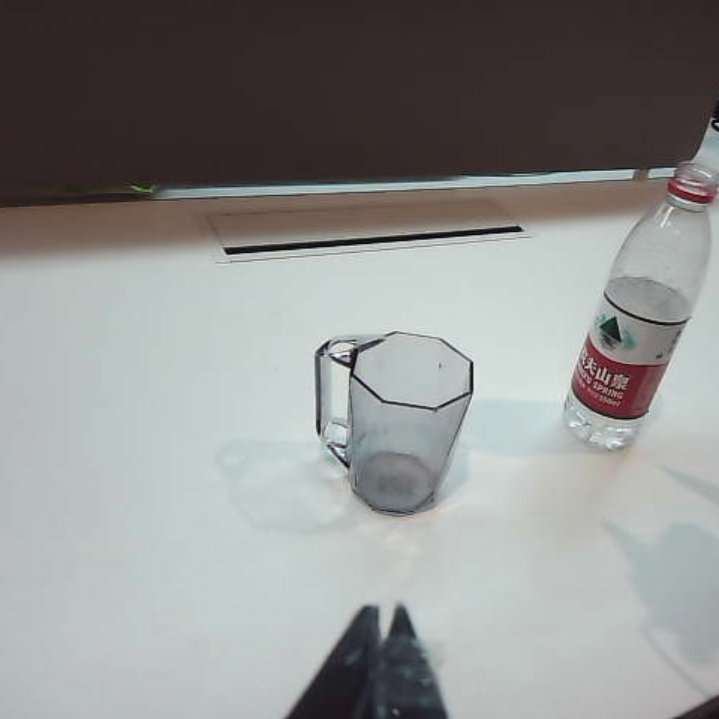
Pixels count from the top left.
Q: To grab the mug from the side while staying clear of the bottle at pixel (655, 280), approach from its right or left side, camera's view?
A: Left
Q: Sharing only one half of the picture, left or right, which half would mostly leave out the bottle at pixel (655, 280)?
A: Left
